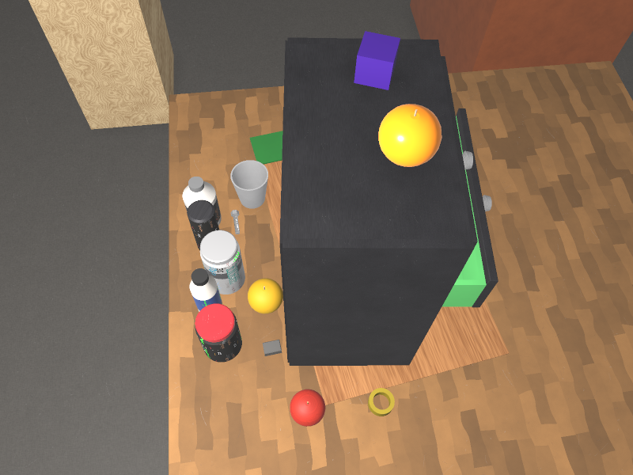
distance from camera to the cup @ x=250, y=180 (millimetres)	1246
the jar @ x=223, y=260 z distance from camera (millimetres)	1017
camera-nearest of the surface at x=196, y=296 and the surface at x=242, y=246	surface at x=196, y=296
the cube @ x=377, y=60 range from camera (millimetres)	757
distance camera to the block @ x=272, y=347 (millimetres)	1067
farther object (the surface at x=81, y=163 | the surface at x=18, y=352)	surface at x=81, y=163
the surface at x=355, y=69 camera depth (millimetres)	780
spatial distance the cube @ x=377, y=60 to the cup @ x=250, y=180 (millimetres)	552
